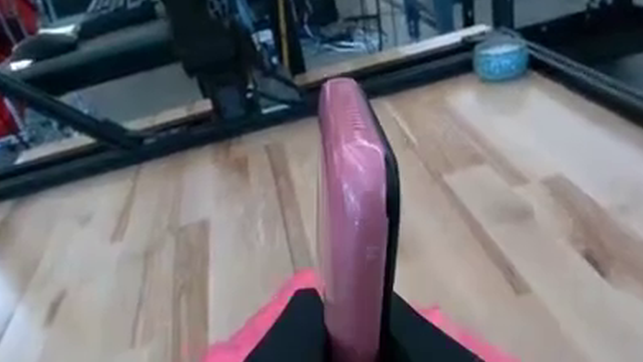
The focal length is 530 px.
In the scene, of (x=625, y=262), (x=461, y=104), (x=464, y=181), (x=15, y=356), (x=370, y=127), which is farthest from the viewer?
(x=461, y=104)

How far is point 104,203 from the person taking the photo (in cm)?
60.4

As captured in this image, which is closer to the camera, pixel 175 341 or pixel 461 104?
pixel 175 341

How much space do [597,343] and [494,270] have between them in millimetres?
85

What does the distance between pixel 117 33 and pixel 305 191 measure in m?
0.660

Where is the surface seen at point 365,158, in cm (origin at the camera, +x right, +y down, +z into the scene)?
(0.6, -0.3, 7.2)

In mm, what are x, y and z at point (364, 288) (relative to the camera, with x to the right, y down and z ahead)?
(6, 15, 72)

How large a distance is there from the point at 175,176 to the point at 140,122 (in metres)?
0.216

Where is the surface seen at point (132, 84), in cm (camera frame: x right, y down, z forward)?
(-34.8, -17.6, 97.3)

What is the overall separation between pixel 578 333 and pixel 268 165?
0.372m

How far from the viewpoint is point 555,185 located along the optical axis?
1.471ft

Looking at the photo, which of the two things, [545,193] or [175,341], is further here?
[545,193]

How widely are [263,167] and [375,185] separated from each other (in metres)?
0.532

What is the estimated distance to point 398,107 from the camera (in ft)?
2.168

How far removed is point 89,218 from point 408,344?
0.571 meters

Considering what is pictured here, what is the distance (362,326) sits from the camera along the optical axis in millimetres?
74

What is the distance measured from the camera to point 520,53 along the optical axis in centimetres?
65.8

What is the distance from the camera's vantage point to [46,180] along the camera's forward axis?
2.224ft

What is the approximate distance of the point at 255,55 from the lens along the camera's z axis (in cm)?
66.7

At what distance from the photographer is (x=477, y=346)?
0.316 meters

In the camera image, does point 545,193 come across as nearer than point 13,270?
Yes

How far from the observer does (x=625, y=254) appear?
0.361m

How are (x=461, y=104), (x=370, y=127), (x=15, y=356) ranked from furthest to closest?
(x=461, y=104)
(x=15, y=356)
(x=370, y=127)
